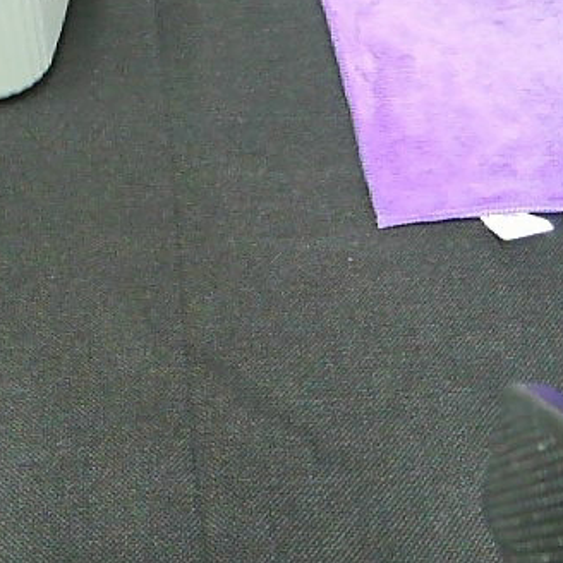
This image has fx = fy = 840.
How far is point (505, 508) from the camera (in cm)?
11.7
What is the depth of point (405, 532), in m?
0.28
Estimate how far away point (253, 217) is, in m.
0.37
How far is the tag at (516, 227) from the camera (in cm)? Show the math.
Physical size ≈ 2.7 cm
Edges: (486, 227), (553, 227)
Apparent size = 553 - 486 = 67 px
Distance from the camera = focal length × physical size / apparent size = 840 × 2.7 / 67 = 33.9 cm
